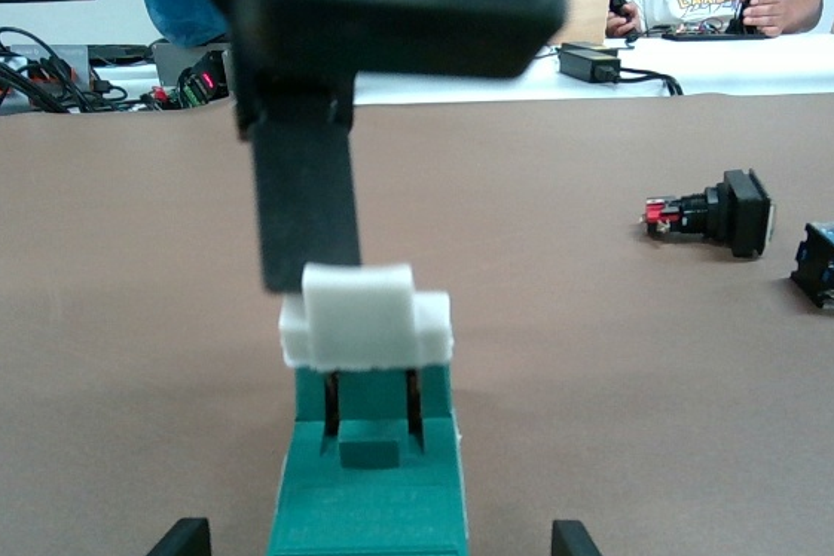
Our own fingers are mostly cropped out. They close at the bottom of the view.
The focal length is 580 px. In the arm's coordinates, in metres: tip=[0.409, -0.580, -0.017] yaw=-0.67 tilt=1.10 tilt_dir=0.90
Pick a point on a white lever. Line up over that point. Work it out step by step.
White lever: pixel (363, 317)
Going straight down, the gripper lands at: (383, 554)
Offset right in the image ≈ -0.001 m
Offset up in the image ≈ 0.007 m
Image right, in the arm's axes = (cos(yaw), sin(yaw)) = (cos(-0.67), sin(-0.67)) = (0.784, -0.621)
Image up, in the arm's axes = (-sin(yaw), cos(yaw)) = (0.621, 0.784)
Move = offset right * image right + offset up * image up = -0.001 * (0.784, -0.621) + 0.007 * (0.621, 0.784) = (0.004, 0.006) m
New position = tip + move = (0.409, -0.580) + (0.004, 0.006) = (0.413, -0.574) m
Length of the move = sqrt(0.004^2 + 0.006^2) = 0.007 m
Lined up before moving (within 0.02 m)? 0.007 < 0.02, so yes
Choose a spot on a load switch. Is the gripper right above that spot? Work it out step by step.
Load switch: pixel (741, 213)
Going straight down, the gripper lands at: (383, 554)
Offset right in the image ≈ 0.176 m
Offset up in the image ≈ 0.175 m
Image right, in the arm's axes = (cos(yaw), sin(yaw)) = (cos(-0.67), sin(-0.67)) = (0.784, -0.621)
Image up, in the arm's axes = (-sin(yaw), cos(yaw)) = (0.621, 0.784)
Move = offset right * image right + offset up * image up = 0.176 * (0.784, -0.621) + 0.175 * (0.621, 0.784) = (0.247, 0.028) m
New position = tip + move = (0.409, -0.580) + (0.247, 0.028) = (0.656, -0.552) m
Length of the move = sqrt(0.247^2 + 0.028^2) = 0.249 m
Lined up (within 0.02 m)? 0.249 >= 0.02, so no
